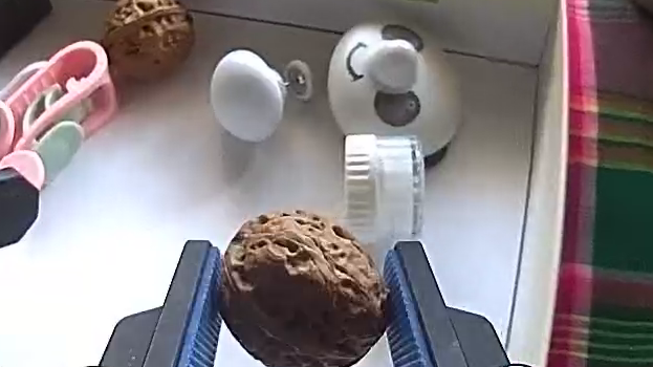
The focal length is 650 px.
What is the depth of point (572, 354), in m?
0.138
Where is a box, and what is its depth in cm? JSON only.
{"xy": [36, 310], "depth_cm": 15.5}
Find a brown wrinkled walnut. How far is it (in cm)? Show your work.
Position in the image: (303, 301)
Endpoints: (222, 292), (385, 292)
Apparent span = 385 - 222 = 163 px
Real span: about 2.7 cm
Distance = focal length * real span / apparent span = 650 * 2.7 / 163 = 10.8 cm
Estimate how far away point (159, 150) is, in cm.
18.6
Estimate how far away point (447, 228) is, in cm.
16.3
